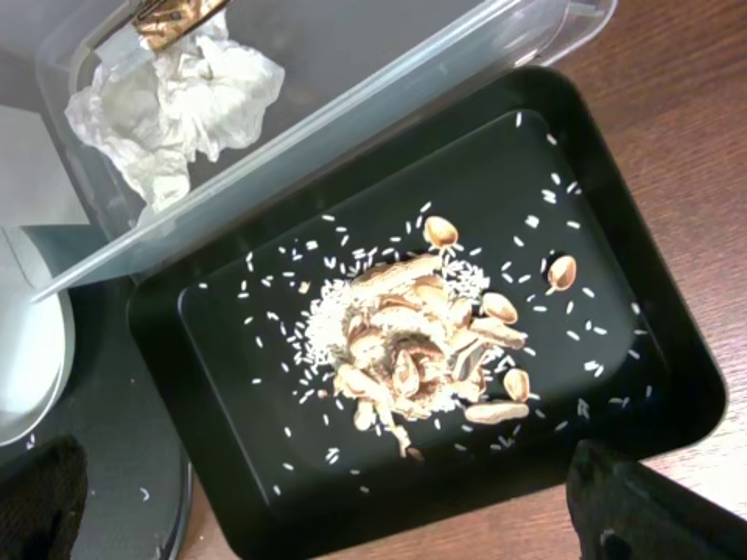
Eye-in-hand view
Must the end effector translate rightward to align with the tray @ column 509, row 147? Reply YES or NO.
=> YES
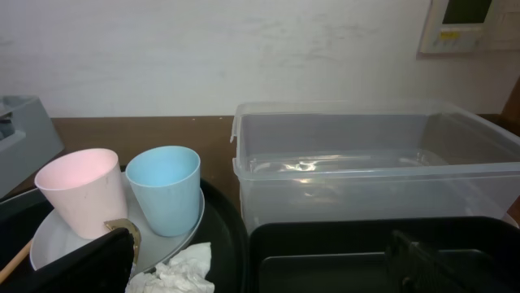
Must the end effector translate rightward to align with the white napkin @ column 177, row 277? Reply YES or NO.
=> NO
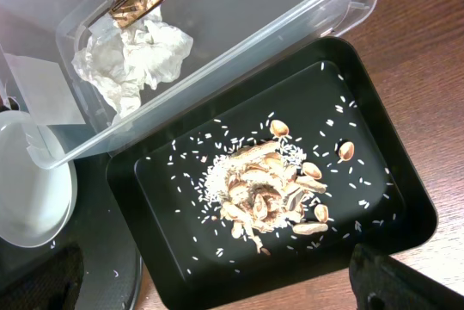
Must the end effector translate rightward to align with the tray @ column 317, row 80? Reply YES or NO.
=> YES
